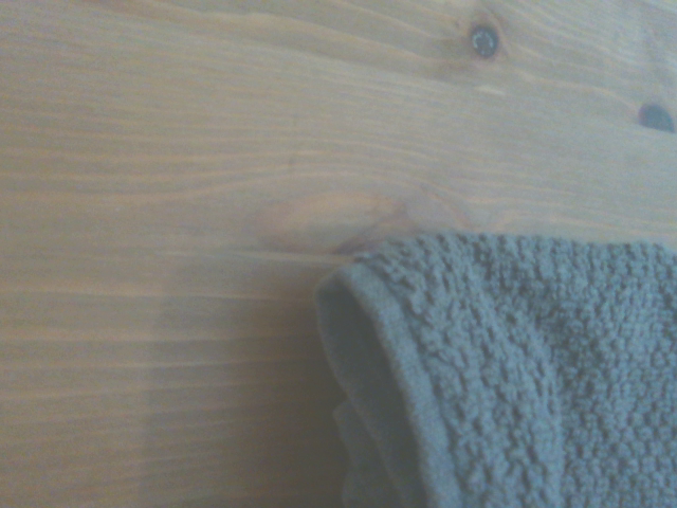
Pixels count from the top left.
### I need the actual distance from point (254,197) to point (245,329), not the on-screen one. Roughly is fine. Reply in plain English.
Approximately 0.03 m.

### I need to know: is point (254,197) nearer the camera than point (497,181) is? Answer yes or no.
yes

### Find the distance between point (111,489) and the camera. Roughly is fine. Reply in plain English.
Roughly 0.11 m from the viewpoint.

